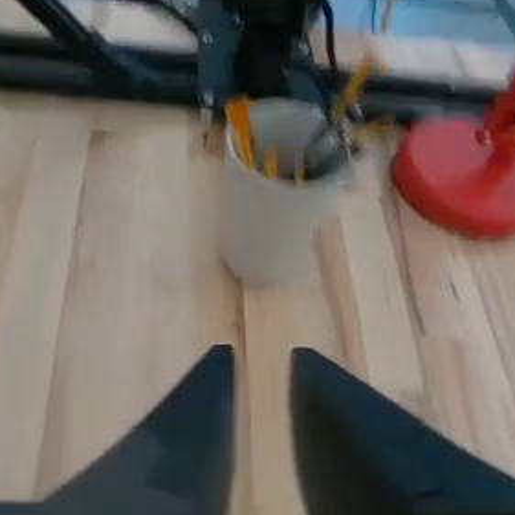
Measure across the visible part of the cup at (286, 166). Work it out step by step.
Actual size ≈ 13.7 cm
Edge pixels: (280, 284), (290, 101)
Size in the image = √((290 - 280)² + (284 - 101)²) = 183 px
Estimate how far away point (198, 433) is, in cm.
7.1
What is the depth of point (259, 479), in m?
0.388
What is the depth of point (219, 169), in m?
0.552
